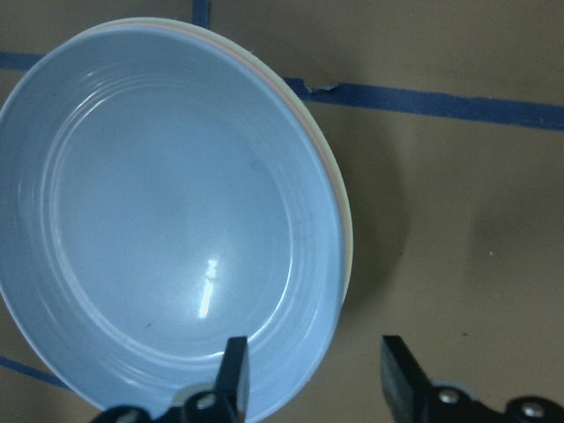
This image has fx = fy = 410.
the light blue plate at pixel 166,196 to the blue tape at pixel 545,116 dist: 186 millimetres
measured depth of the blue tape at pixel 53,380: 323 millimetres
